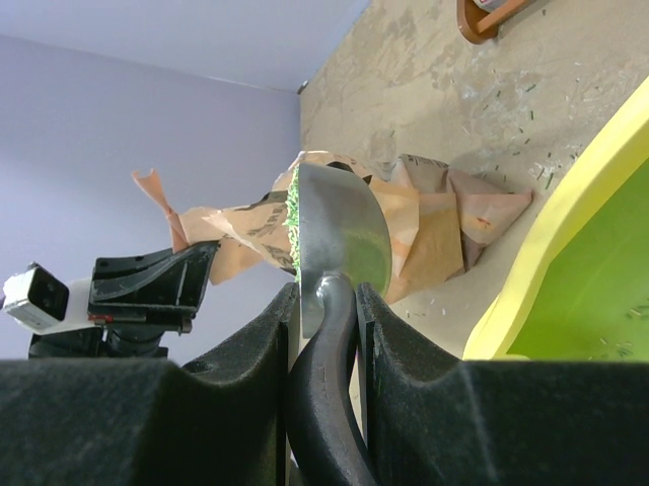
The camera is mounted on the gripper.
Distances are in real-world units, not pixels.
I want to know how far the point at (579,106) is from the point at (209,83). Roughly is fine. Approx. 786 mm.
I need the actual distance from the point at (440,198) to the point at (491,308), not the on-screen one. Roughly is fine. Approx. 117 mm.
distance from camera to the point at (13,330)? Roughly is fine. Approx. 666 mm.
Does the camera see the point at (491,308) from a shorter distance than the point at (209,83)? Yes.
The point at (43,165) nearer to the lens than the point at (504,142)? No.
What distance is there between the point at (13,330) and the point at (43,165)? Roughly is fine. Approx. 307 mm.
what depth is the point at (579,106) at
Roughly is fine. Approx. 300 mm.
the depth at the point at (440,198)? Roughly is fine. Approx. 347 mm.
